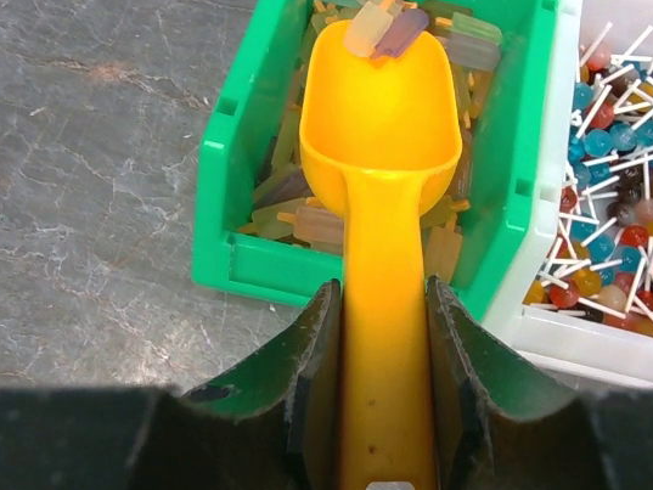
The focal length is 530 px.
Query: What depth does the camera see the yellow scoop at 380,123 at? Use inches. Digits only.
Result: 8.0
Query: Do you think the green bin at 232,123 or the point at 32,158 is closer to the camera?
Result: green bin at 232,123
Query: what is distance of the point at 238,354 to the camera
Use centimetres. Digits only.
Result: 24.6
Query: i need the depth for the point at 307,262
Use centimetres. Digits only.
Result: 21.3
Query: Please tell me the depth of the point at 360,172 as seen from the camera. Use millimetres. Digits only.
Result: 165
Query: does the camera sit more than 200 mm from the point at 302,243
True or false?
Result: True.
